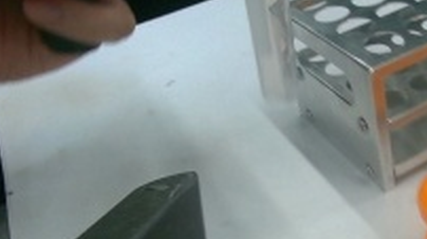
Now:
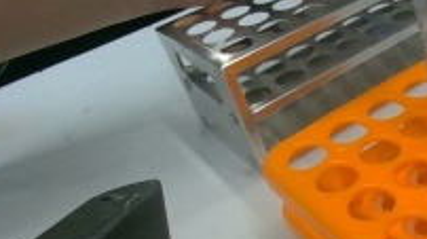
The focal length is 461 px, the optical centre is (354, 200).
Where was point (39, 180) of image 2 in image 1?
[124, 158]
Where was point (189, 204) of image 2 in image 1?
[297, 210]
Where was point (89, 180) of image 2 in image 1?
[180, 166]
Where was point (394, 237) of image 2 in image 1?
out of view
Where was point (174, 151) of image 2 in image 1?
[273, 143]
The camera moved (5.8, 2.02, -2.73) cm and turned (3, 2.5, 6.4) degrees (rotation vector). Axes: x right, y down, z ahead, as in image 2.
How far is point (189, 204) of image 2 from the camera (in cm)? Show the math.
In image 1: (297, 210)
Lens distortion: small
Without the rotation = (297, 210) rotated by (-3, -2.5, -6.4) degrees = (279, 242)
Shift in x = 279 - 189 = 90 px
Pixels from centre = 279 - 354 = -75 px
Depth = (focal length * move right - pixels from centre * move ahead) / shift = (461 * 5.8 - (-75) * (-2.73)) / 90 = (2673.8 - 204.75) / 90 = 2469.05 / 90 = 27.4 cm
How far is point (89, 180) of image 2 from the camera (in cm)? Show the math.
In image 1: (180, 166)
Lens distortion: small
Without the rotation = (180, 166) rotated by (-3, -2.5, -6.4) degrees = (156, 211)
Shift in x = 156 - 89 = 67 px
Pixels from centre = 156 - 354 = -198 px
Depth = (focal length * move right - pixels from centre * move ahead) / shift = (461 * 5.8 - (-198) * (-2.73)) / 67 = (2673.8 - 540.54) / 67 = 2133.26 / 67 = 31.8 cm
